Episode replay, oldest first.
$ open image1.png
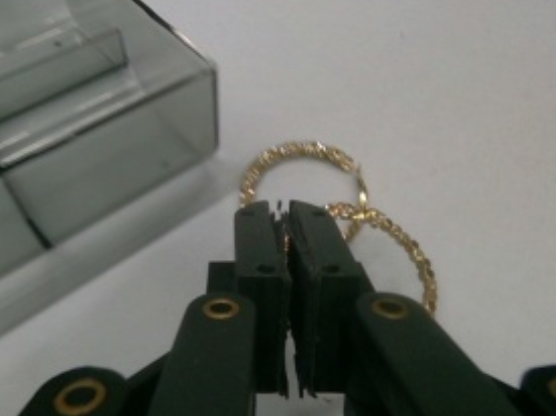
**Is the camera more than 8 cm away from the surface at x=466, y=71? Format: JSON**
{"answer": true}

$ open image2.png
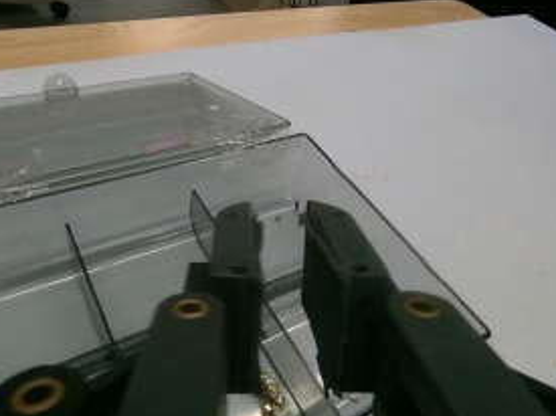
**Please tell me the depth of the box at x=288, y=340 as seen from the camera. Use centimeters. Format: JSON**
{"answer_cm": 19.0}

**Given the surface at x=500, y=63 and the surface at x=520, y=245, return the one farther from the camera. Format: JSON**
{"answer": "surface at x=500, y=63"}

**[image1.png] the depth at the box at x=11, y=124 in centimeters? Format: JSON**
{"answer_cm": 15.0}

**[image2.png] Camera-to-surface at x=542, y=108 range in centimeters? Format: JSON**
{"answer_cm": 41.0}

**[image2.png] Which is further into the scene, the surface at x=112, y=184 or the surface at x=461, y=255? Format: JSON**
{"answer": "surface at x=461, y=255"}

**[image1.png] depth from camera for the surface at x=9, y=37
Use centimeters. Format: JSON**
{"answer_cm": 18.5}

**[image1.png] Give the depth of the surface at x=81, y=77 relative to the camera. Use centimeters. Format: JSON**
{"answer_cm": 15.8}

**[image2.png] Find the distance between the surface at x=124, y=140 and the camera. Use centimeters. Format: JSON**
{"answer_cm": 24.1}

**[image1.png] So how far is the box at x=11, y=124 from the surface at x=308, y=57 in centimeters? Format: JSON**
{"answer_cm": 12.3}

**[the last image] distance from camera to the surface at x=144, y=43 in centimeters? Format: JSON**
{"answer_cm": 37.0}

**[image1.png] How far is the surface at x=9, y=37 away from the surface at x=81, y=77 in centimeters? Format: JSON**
{"answer_cm": 6.1}

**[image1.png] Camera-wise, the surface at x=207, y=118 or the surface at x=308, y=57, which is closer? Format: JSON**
{"answer": "surface at x=207, y=118"}

